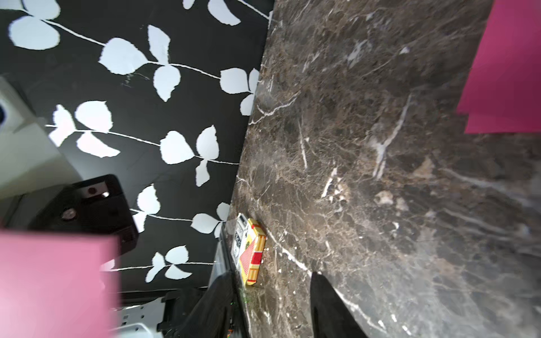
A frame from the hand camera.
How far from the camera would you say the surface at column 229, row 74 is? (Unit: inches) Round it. About 23 inches.
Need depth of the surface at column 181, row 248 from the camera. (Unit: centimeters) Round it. The surface at column 181, row 248 sits about 70 centimeters away.
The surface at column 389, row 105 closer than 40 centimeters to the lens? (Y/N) Y
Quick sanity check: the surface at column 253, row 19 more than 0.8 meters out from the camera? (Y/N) N
